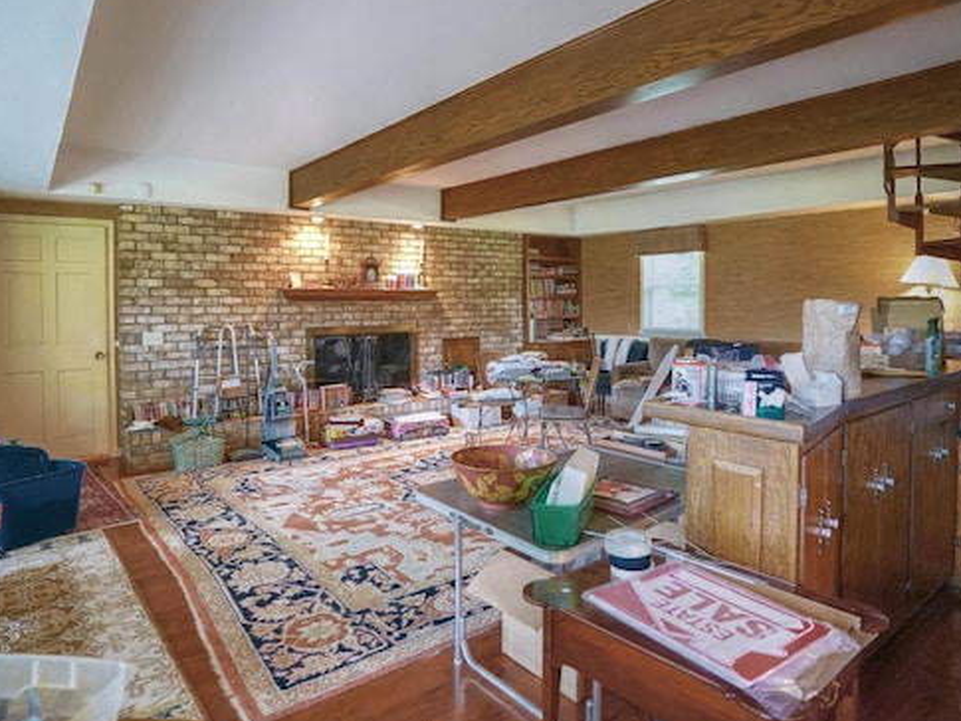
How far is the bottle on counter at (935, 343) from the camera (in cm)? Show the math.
Edges: (933, 317), (934, 377)
True size ≈ 27.3 cm
Size in the image = √((934 - 933)² + (377 - 317)²) = 60 px
Focal length ≈ 610 px
Depth = focal length · true size / size in the image = 610 · 27.3 / 60 = 277.6 cm
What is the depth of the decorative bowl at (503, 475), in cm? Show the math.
Edges: (452, 465), (556, 460)
True size ≈ 34.1 cm
Size in the image = √((556 - 452)² + (465 - 460)²) = 104 px
Depth = focal length · true size / size in the image = 610 · 34.1 / 104 = 200.0 cm
